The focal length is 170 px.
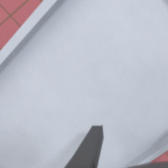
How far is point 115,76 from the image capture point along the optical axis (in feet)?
0.373

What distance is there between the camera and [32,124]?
0.148 m

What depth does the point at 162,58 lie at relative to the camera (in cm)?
9.9

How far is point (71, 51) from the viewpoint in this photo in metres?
0.115

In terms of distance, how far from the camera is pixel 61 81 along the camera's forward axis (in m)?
0.126
